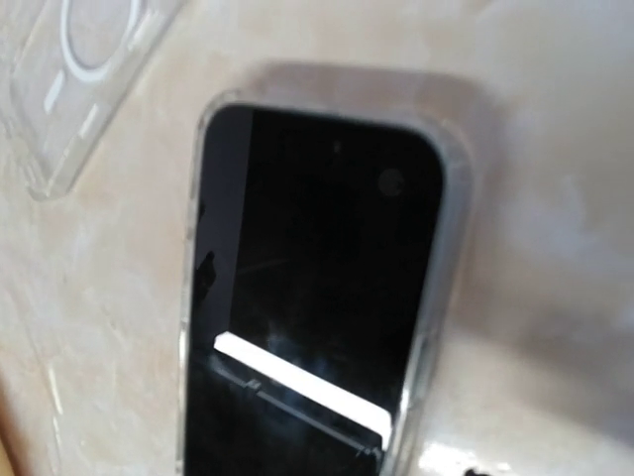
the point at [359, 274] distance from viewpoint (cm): 12
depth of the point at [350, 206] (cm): 12
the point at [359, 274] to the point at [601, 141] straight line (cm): 6
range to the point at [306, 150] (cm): 12
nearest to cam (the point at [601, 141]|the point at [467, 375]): point at [601, 141]
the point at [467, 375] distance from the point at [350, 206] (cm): 5
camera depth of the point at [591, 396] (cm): 10
